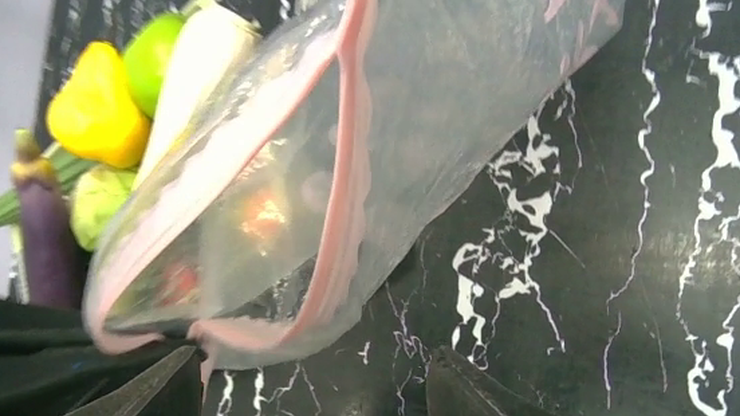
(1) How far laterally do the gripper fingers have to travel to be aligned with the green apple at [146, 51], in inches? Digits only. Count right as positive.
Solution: -4.5
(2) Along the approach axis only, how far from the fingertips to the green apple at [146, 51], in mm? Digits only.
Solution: 304
